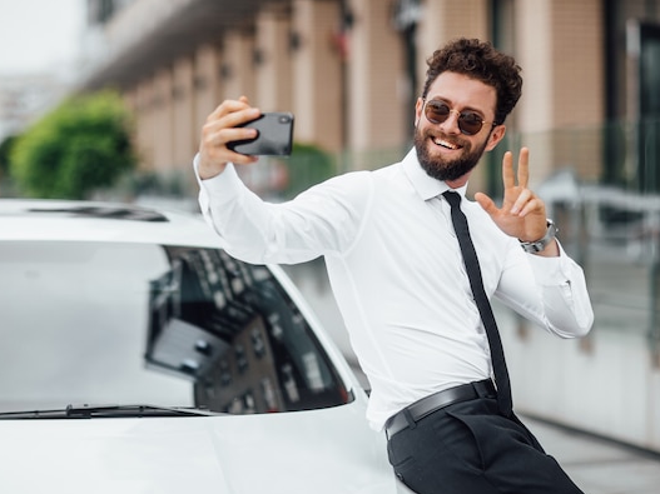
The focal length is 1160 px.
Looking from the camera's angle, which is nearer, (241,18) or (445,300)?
(445,300)

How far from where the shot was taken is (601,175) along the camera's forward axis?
25.8 feet

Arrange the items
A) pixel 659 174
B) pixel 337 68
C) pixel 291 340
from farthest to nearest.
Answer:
pixel 337 68 > pixel 659 174 > pixel 291 340

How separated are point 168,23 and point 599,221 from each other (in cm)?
2210

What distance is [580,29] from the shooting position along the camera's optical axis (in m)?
13.3

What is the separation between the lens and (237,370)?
3.50 meters

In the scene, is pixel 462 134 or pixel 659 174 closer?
pixel 462 134

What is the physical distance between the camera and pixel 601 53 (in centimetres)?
1350

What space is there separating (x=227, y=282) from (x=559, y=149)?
4778 mm

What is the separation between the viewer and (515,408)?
8373 mm

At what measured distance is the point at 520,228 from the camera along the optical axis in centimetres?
254

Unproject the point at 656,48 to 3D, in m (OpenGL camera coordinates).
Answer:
(3.44, 2.10, -12.29)

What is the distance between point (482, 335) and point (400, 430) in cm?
29

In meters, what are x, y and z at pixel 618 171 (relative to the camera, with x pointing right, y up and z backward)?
(1.90, 0.50, -7.71)

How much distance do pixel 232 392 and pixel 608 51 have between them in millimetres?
11005

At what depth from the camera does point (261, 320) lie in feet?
12.4

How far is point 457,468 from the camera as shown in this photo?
244 centimetres

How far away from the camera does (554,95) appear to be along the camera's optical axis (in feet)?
43.5

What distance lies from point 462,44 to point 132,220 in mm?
1670

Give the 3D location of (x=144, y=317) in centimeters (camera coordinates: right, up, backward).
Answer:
(-60, -23, -377)

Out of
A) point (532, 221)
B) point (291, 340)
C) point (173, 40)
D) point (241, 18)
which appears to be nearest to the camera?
point (532, 221)

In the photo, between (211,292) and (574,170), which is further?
(574,170)

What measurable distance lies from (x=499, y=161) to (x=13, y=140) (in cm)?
4502
